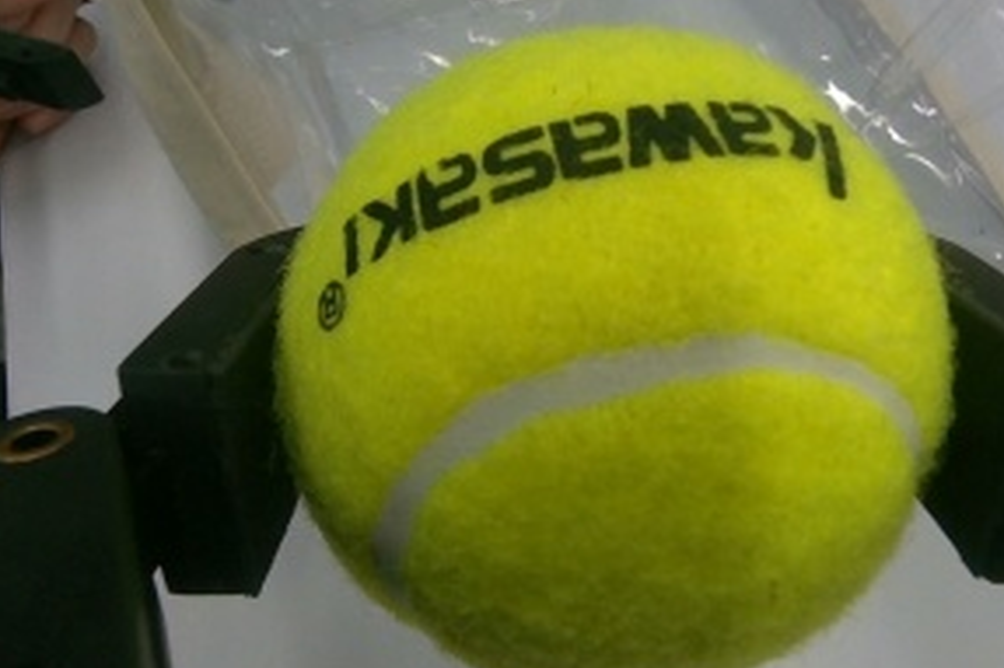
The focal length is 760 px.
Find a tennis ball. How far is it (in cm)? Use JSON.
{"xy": [613, 344], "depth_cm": 5.7}
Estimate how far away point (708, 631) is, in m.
0.06
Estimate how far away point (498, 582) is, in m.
0.06
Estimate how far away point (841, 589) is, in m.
0.06
